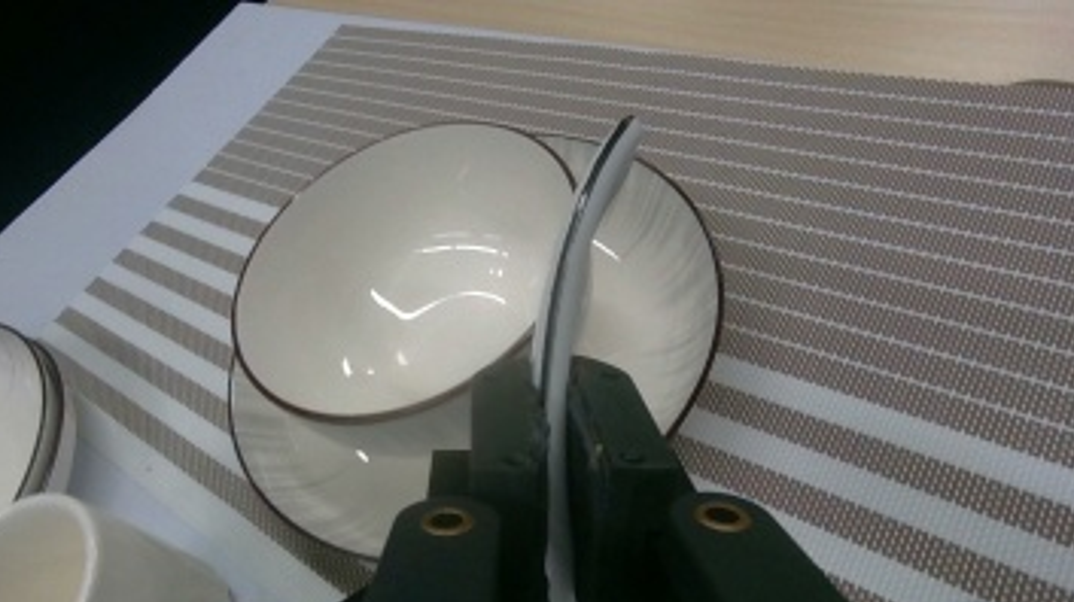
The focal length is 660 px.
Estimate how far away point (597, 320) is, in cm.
25.0
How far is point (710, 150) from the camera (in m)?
0.285
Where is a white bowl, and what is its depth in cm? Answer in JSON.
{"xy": [390, 281], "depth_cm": 25.9}
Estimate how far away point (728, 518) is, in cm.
7.5
